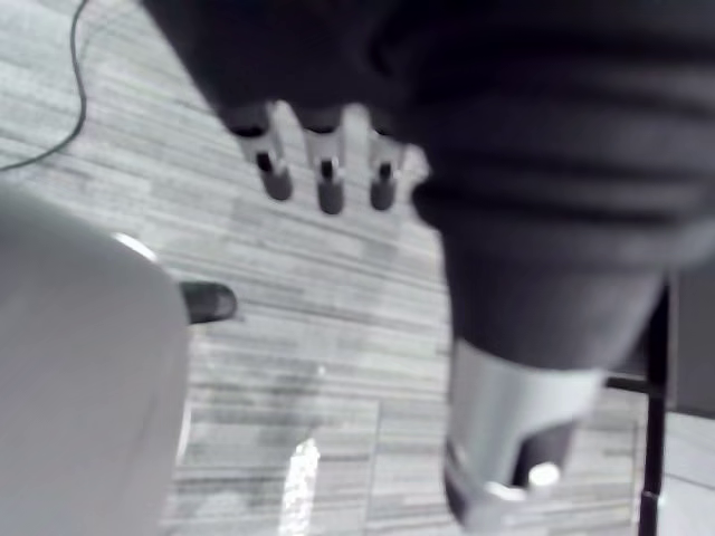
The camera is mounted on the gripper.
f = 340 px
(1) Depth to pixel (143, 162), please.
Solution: 0.569 m, roughly.
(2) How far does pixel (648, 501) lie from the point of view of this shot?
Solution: About 1.080 m.
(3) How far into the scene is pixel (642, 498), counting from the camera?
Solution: Roughly 1.094 m.
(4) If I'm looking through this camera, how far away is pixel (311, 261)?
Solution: 0.686 m or so.
